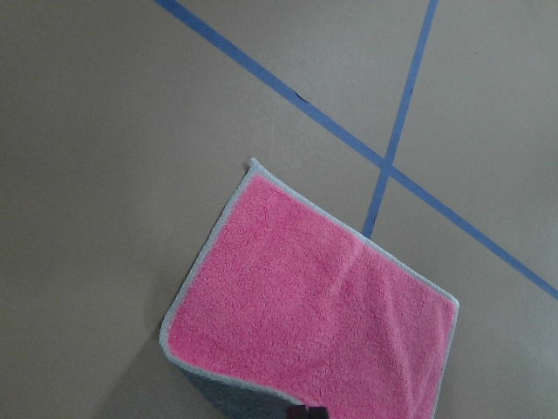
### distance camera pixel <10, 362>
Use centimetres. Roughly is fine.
Approx. 20 centimetres

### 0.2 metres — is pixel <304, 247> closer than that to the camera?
No

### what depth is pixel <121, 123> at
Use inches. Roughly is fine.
Approx. 9 inches

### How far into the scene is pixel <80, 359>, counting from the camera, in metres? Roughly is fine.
Approx. 0.22 metres

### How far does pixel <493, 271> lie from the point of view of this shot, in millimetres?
Approx. 404 millimetres

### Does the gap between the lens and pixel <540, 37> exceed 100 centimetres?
No

